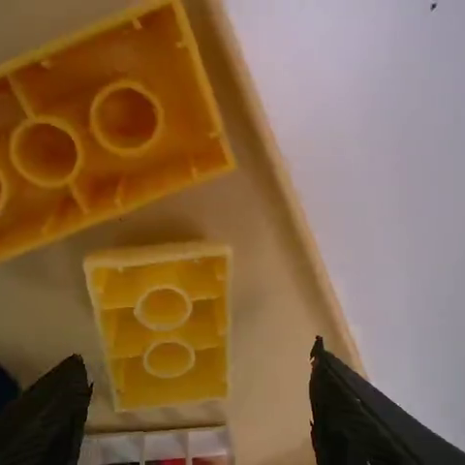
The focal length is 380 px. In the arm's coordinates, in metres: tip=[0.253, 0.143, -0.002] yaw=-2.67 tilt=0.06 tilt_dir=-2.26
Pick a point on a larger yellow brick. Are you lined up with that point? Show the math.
Larger yellow brick: at (46, 153)
Where the gripper would land: (199, 366)
Offset right in the picture ≈ -0.031 m
Offset up in the picture ≈ 0.054 m
Picture right, in the arm's axes = (cos(yaw), sin(yaw)) = (cos(-2.67), sin(-2.67)) = (-0.891, -0.454)
Picture up, in the arm's axes = (-sin(yaw), cos(yaw)) = (0.454, -0.891)
Move = offset right × picture right + offset up × picture up = -0.031 × (-0.891, -0.454) + 0.054 × (0.454, -0.891) = (0.052, -0.034) m
Goal = tip + move = (0.253, 0.143) + (0.052, -0.034) = (0.305, 0.109) m
Length of the move = √(0.052² + (-0.034)²) = 0.062 m
Lined up (within 0.02 m)? 0.062 ≥ 0.02, so no
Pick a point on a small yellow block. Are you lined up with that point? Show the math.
Small yellow block: at (168, 330)
Where the gripper would land: (199, 366)
Offset right in the picture ≈ -0.008 m
Offset up in the picture ≈ 0.011 m
Picture right, in the arm's axes = (cos(yaw), sin(yaw)) = (cos(-2.67), sin(-2.67)) = (-0.891, -0.454)
Picture up, in the arm's axes = (-sin(yaw), cos(yaw)) = (0.454, -0.891)
Move = offset right × picture right + offset up × picture up = -0.008 × (-0.891, -0.454) + 0.011 × (0.454, -0.891) = (0.012, -0.006) m
Goal = tip + move = (0.253, 0.143) + (0.012, -0.006) = (0.265, 0.137) m
Length of the move = √(0.012² + (-0.006)²) = 0.013 m
Lined up (within 0.02 m)? 0.013 < 0.02, so yes
